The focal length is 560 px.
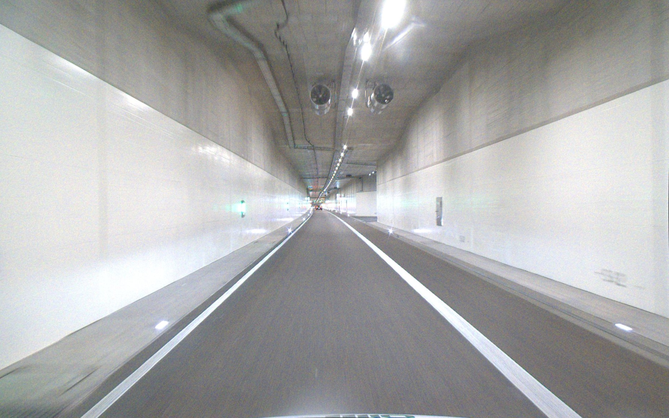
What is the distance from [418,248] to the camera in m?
19.0

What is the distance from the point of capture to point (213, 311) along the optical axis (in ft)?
26.5

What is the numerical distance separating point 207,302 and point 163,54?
4551 millimetres

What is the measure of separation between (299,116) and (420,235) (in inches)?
353

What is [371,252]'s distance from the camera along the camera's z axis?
1760 cm

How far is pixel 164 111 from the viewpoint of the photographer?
405 inches

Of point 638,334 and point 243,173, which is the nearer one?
point 638,334

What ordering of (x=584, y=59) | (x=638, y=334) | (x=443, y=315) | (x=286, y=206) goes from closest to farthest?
(x=638, y=334) → (x=443, y=315) → (x=584, y=59) → (x=286, y=206)

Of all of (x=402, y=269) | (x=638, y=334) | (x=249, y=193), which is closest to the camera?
(x=638, y=334)

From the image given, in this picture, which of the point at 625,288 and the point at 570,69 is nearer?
the point at 625,288

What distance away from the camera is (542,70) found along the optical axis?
11.8 metres

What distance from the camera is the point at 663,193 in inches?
302

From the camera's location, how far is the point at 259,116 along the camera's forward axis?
25.5m

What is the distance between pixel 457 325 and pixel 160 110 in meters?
6.31

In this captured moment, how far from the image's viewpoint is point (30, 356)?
215 inches

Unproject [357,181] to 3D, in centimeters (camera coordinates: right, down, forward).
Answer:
(239, -316, 7655)

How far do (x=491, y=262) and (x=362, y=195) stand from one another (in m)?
61.1

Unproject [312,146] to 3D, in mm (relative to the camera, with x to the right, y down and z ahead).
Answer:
(-1769, -3569, 35878)

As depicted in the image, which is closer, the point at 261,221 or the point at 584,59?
the point at 584,59

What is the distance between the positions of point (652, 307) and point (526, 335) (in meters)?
2.55

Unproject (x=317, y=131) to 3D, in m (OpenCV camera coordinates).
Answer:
(-1.25, -3.99, 31.93)

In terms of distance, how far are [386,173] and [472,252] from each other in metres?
25.1

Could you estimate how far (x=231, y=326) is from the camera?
704cm
